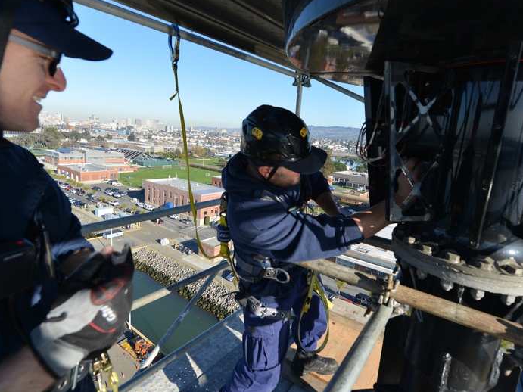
**Looking at this photo, what's the depth of the safety harness near (269,266)? Roughly is fine.**
1.70 m

**Depth estimate for the yellow lanyard near (308,303), please. Roughly is fine.**
1.94 m

**Distance of the yellow lanyard near (308,303) relative to the safety harness near (269,266)? Roughly is fine.**
0.40 m

**I'm wondering how far pixel (443,236) is from pixel (84,337). Roughly is fine.**
1.06 m

